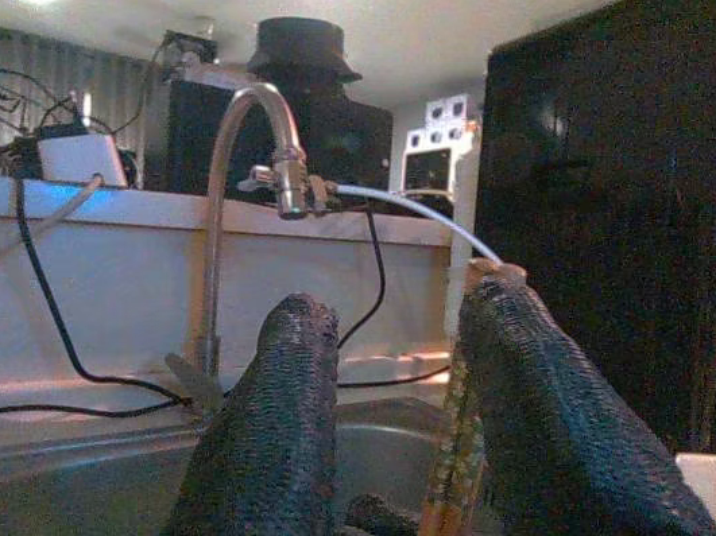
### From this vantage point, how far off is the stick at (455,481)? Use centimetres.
13 cm

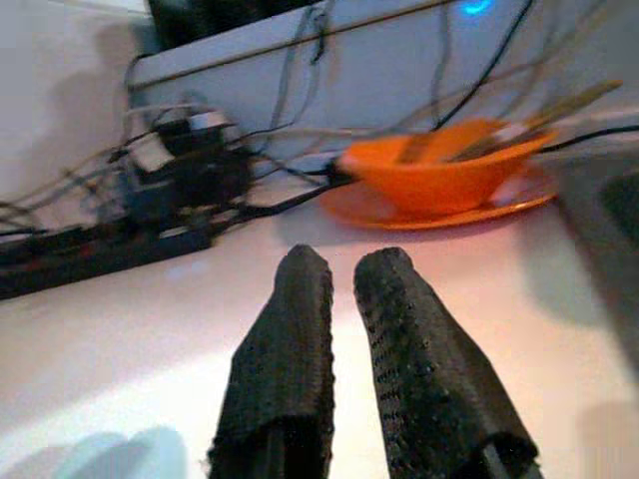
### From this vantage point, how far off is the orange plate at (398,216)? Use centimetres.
37 cm

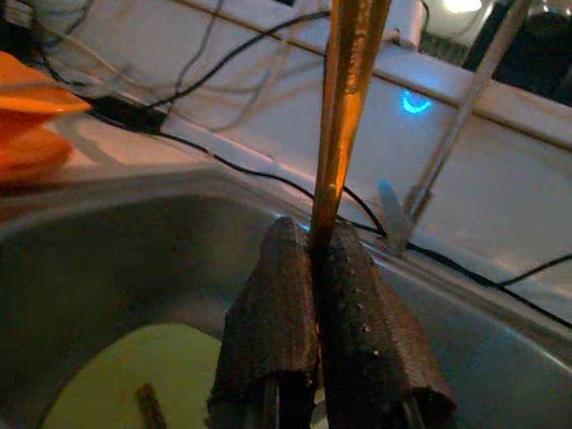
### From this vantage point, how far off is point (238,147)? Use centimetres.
54 cm

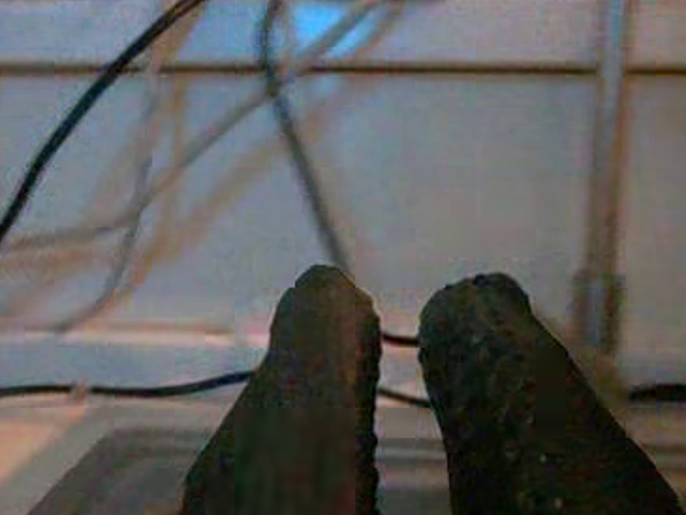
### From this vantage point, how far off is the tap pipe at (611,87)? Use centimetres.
37 cm

